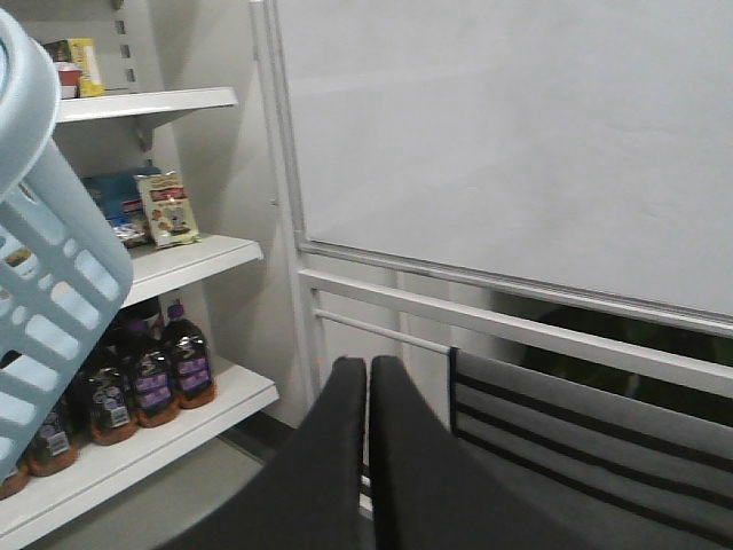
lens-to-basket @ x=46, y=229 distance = 22.3cm.
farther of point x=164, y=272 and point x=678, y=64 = Point x=164, y=272.
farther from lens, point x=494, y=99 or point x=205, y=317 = Point x=205, y=317.
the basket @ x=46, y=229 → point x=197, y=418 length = 107.5cm.
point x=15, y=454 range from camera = 23.0cm.
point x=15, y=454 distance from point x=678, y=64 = 51.3cm.
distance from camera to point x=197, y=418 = 120.9cm.
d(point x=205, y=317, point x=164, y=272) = 46.8cm.
